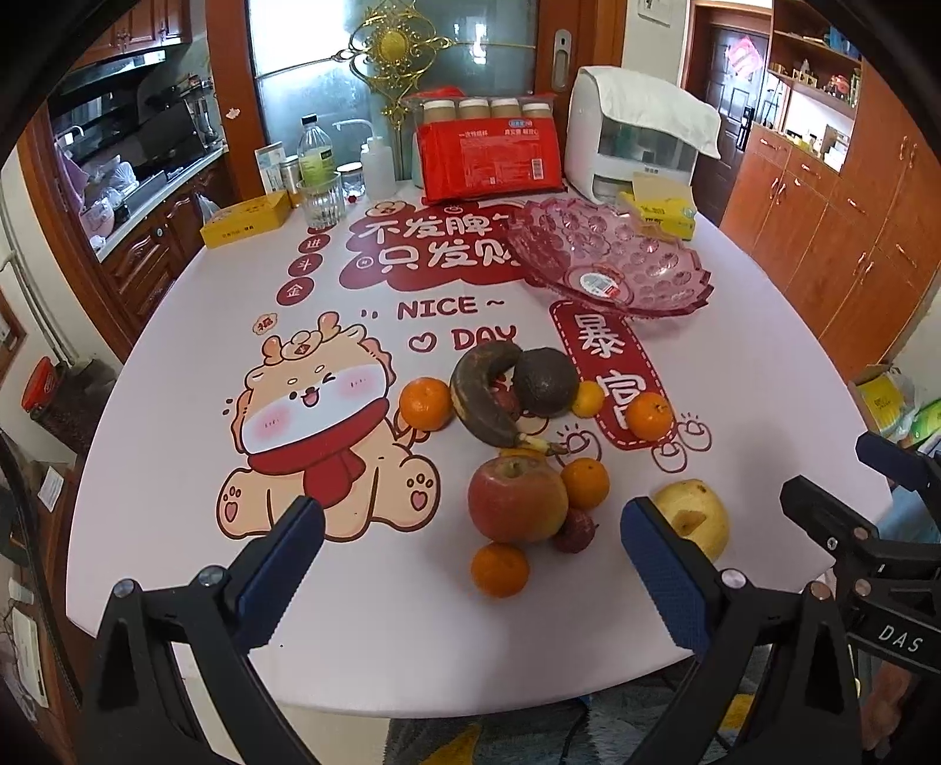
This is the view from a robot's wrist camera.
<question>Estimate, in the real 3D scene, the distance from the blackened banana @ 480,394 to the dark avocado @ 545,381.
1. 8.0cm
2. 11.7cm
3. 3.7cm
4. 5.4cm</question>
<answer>4</answer>
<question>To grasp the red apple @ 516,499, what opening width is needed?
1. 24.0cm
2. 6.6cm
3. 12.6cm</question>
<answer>2</answer>
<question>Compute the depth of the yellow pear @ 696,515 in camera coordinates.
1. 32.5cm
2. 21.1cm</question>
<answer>2</answer>
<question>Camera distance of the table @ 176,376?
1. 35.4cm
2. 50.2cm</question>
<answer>1</answer>
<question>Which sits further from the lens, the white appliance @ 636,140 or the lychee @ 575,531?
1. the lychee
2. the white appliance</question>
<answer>2</answer>
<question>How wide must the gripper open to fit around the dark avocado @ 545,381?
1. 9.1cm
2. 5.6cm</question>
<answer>2</answer>
